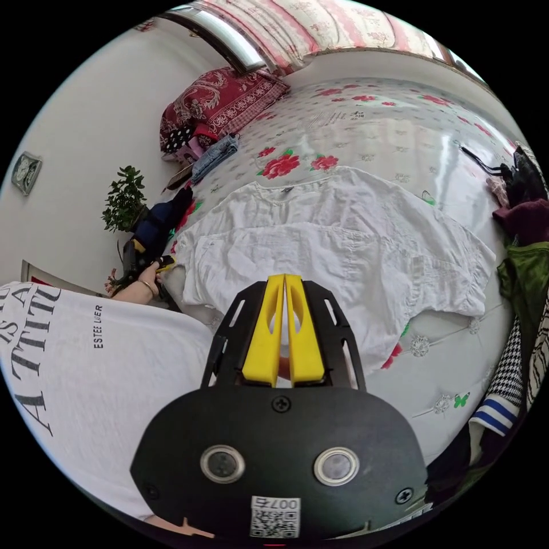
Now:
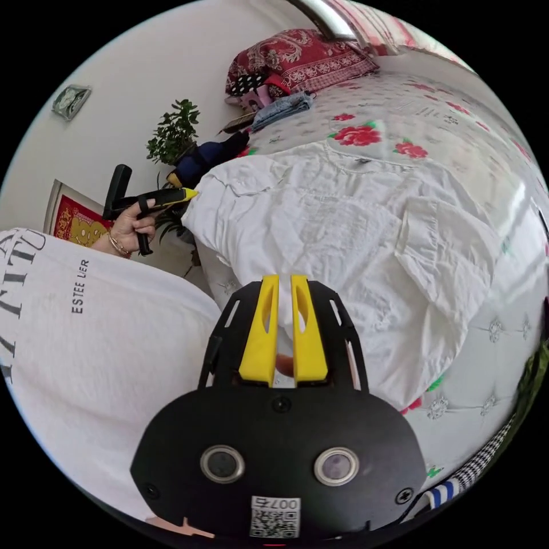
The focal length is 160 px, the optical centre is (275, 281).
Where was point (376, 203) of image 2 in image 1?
[304, 221]
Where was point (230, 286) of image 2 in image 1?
[215, 322]
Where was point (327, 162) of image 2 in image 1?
[261, 200]
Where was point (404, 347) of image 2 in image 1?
[360, 314]
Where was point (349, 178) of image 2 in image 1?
[280, 209]
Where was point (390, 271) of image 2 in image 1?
[327, 266]
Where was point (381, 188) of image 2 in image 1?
[306, 208]
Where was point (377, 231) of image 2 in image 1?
[309, 241]
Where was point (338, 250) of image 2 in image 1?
[285, 262]
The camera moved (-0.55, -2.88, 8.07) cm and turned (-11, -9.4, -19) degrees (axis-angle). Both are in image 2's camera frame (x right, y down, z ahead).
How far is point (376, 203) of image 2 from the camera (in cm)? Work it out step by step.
Match in image 1: (304, 221)
Lens distortion: too large to triangulate
Estimated depth ≈ 25.8 cm
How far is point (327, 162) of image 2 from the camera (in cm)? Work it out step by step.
Match in image 1: (261, 200)
Lens distortion: too large to triangulate
Estimated depth ≈ 35.5 cm
